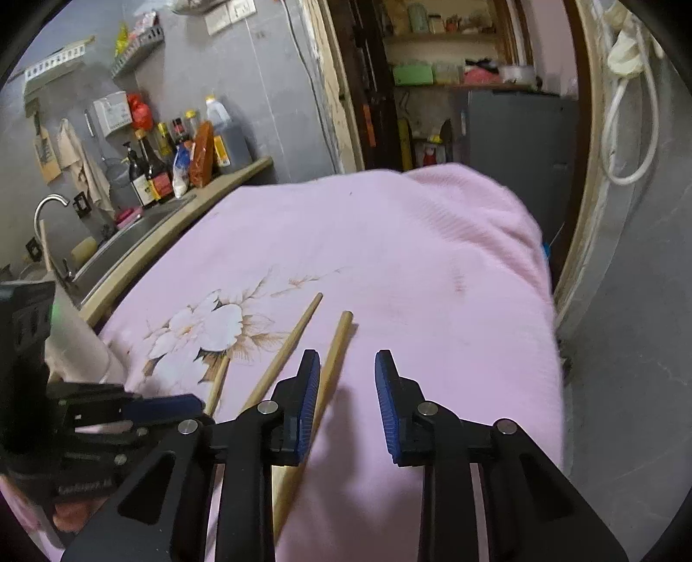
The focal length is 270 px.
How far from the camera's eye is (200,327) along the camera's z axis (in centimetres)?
21.3

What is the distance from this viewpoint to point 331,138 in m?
0.63

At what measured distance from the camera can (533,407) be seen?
0.347 ft

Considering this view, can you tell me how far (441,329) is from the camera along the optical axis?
0.16 m

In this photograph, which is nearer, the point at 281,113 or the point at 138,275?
the point at 138,275

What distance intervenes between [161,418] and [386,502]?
0.426ft

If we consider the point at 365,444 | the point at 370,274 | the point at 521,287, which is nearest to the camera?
the point at 365,444

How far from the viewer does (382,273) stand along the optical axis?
0.21m

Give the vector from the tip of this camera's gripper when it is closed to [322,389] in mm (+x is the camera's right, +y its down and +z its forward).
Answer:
(-13, 23, 20)

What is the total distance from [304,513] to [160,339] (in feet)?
0.68

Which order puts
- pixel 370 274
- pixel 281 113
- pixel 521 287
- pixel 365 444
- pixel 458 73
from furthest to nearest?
1. pixel 458 73
2. pixel 281 113
3. pixel 370 274
4. pixel 521 287
5. pixel 365 444

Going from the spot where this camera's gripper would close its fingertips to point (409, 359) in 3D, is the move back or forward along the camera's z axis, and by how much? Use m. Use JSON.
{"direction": "forward", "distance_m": 0.024}

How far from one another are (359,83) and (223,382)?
830 mm

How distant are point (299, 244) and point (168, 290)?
0.17 m

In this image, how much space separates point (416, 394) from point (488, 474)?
1.57 inches

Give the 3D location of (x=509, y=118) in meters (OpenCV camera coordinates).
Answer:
(0.587, -0.602, 0.656)

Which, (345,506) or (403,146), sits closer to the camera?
(345,506)

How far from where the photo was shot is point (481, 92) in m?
0.63

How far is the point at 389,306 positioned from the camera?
18.7 cm

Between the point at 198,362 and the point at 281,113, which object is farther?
the point at 281,113

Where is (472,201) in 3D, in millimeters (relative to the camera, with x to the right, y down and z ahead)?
(133, -90, 241)

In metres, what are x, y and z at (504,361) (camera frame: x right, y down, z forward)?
(0.094, 0.043, 0.131)

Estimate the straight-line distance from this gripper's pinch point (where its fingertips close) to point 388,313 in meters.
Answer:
0.07

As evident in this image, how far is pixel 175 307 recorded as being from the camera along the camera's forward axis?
0.25 m

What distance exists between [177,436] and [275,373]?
10.8 centimetres

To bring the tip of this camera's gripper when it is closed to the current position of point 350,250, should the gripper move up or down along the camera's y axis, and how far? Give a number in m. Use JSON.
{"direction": "up", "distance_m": 0.072}

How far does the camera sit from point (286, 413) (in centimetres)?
7.8
